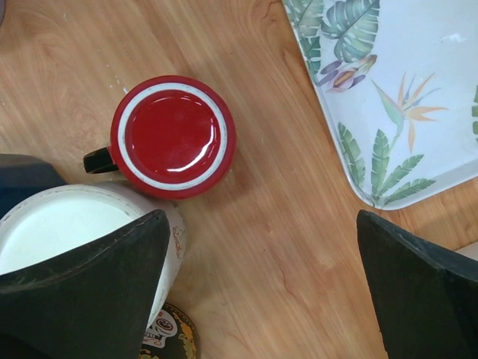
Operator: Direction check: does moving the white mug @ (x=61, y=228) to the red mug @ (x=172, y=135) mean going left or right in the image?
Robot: right
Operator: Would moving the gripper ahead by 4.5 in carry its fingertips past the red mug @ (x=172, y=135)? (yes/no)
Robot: yes
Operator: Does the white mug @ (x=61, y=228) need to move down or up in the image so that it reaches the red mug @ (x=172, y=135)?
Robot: up
